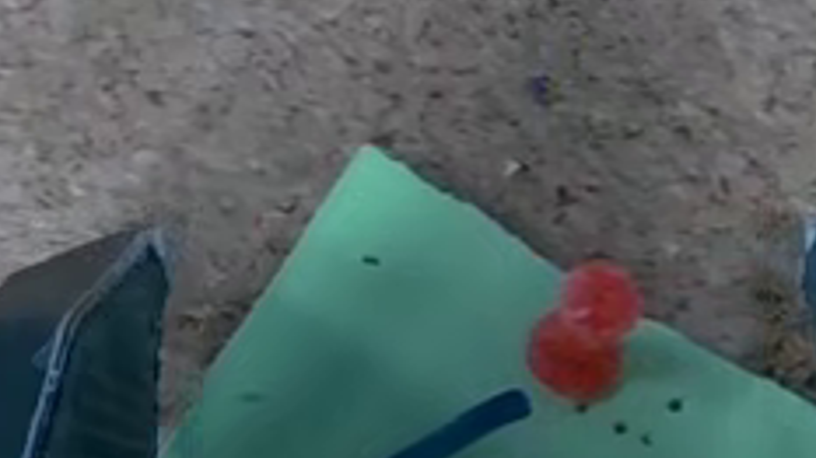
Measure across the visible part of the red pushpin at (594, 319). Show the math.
Physical size ≈ 1.1 cm
Endpoints: (558, 392), (619, 270)
Size in pixels = √((619 - 558)² + (392 - 270)²) = 136 px
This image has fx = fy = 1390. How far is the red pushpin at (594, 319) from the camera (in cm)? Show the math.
Distance from the camera = focal length · physical size / size in pixels = 1390 · 1.1 / 136 = 11.2 cm
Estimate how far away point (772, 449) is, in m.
0.107
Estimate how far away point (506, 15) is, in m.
0.127
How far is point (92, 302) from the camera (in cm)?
8.8
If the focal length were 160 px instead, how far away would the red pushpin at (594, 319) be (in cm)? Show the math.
Distance from the camera = focal length · physical size / size in pixels = 160 · 1.1 / 136 = 1.3 cm
